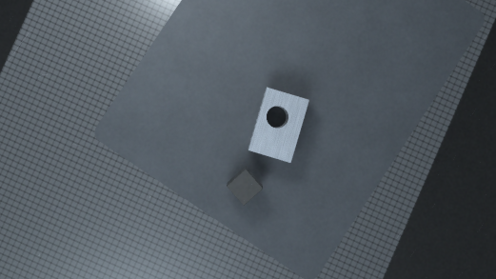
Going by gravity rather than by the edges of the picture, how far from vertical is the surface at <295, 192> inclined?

About 90°.

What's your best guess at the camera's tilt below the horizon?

About 86°.

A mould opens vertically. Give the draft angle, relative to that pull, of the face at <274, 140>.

About 90°.

